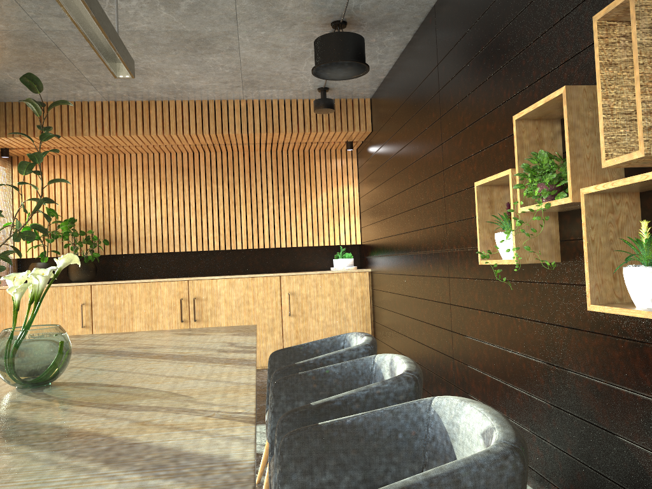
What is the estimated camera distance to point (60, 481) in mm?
1234

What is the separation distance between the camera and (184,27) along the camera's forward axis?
4944 millimetres

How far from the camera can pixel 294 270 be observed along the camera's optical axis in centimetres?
847

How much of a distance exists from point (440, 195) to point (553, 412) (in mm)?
2176

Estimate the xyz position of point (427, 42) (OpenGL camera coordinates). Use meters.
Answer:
(0.89, 1.76, -4.92)

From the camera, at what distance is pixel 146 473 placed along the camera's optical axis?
1.26 m

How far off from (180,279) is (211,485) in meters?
6.51

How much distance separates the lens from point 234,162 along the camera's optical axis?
822 centimetres

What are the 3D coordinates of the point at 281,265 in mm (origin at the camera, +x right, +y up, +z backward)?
(-662, -310, -8452)

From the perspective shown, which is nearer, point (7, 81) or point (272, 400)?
point (272, 400)

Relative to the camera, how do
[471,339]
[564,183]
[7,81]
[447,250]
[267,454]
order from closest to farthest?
[564,183]
[267,454]
[471,339]
[447,250]
[7,81]

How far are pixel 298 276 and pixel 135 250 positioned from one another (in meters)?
2.39

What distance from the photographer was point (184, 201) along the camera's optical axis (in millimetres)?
8119

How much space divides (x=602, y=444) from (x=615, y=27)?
182 centimetres

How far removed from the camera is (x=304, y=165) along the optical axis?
337 inches

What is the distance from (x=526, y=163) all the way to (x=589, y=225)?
1.57 ft

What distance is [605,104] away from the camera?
6.97 feet

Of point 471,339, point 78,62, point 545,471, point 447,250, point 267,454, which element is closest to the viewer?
point 545,471

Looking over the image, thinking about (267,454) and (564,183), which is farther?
(267,454)

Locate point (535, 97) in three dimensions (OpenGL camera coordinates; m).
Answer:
(1.15, 0.80, -3.09)

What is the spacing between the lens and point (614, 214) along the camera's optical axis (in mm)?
2273

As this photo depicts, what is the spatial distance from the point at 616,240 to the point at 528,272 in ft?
3.30

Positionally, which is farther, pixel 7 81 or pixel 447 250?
pixel 7 81
